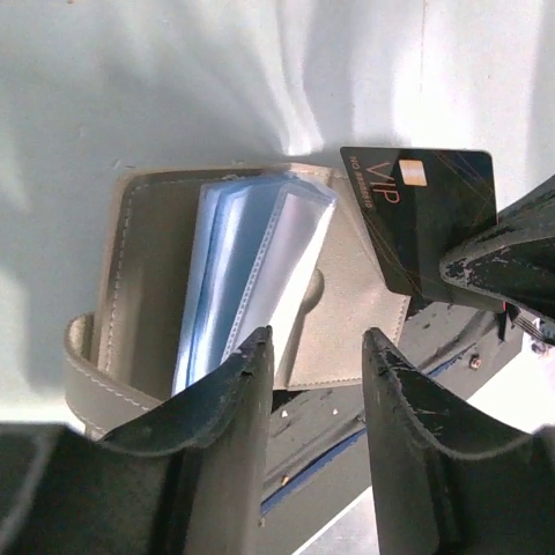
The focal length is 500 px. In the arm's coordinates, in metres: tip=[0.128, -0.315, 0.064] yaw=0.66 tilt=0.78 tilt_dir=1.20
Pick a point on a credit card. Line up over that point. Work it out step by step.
Credit card: pixel (422, 187)
Spot straight below the gripper: (288, 321)
Error right in the image ≈ 0.060 m
Error up in the image ≈ 0.031 m
Image right, in the arm's axes = (cos(yaw), sin(yaw)) = (cos(0.66), sin(0.66)) = (0.790, 0.613)
Image up, in the arm's axes = (-sin(yaw), cos(yaw)) = (-0.613, 0.790)
Move = error right * image right + error up * image up = 0.060 * (0.790, 0.613) + 0.031 * (-0.613, 0.790) = (0.028, 0.061) m
Goal = tip + move = (0.128, -0.315) + (0.028, 0.061) = (0.156, -0.254) m
Length of the move = sqrt(0.028^2 + 0.061^2) = 0.067 m
Lined up before moving (within 0.02 m)? 0.067 >= 0.02, so no
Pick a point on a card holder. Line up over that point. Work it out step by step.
Card holder: pixel (119, 340)
Spot straight below the gripper: (288, 321)
Error right in the image ≈ -0.044 m
Error up in the image ≈ -0.003 m
Image right, in the arm's axes = (cos(yaw), sin(yaw)) = (cos(0.66), sin(0.66)) = (0.790, 0.613)
Image up, in the arm's axes = (-sin(yaw), cos(yaw)) = (-0.613, 0.790)
Move = error right * image right + error up * image up = -0.044 * (0.790, 0.613) + (-0.003) * (-0.613, 0.790) = (-0.033, -0.029) m
Goal = tip + move = (0.128, -0.315) + (-0.033, -0.029) = (0.095, -0.344) m
Length of the move = sqrt((-0.033)^2 + (-0.029)^2) = 0.044 m
Lined up before moving (within 0.02 m)? 0.044 >= 0.02, so no
